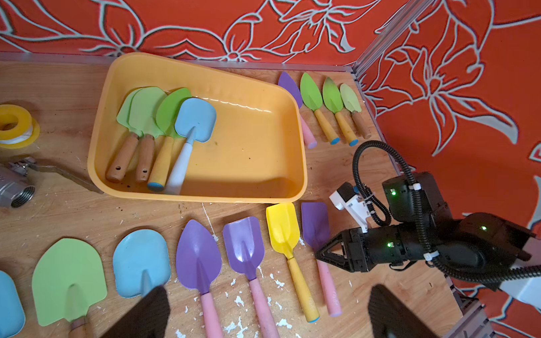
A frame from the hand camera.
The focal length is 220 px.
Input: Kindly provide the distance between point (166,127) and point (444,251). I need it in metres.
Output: Best guess: 0.491 metres.
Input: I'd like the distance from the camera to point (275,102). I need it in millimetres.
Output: 517 millimetres from the camera.
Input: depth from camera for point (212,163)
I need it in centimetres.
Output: Looks like 44.8 centimetres.
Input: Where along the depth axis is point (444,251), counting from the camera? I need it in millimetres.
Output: Its depth is about 320 millimetres.
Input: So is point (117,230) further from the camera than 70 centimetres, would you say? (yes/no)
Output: no
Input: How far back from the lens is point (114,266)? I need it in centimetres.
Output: Its depth is about 32.2 centimetres.
